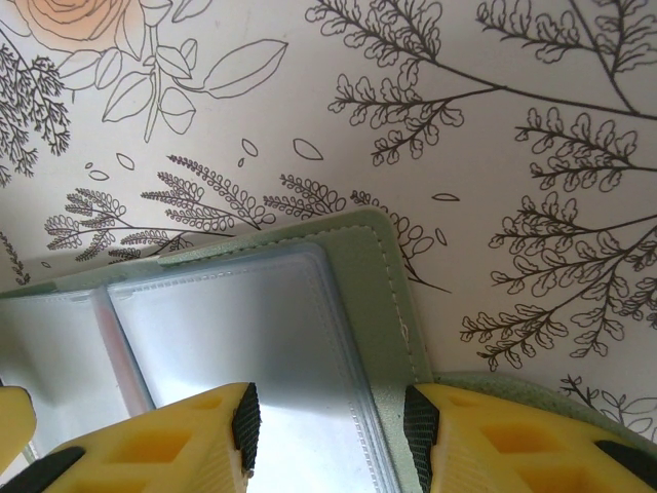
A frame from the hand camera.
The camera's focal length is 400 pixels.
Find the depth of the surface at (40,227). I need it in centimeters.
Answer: Roughly 11.4cm from the viewpoint.
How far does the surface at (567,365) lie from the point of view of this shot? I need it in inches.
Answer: 3.2in.
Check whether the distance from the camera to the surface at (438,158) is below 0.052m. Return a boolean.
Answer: false
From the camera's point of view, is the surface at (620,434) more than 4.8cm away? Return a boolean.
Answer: true
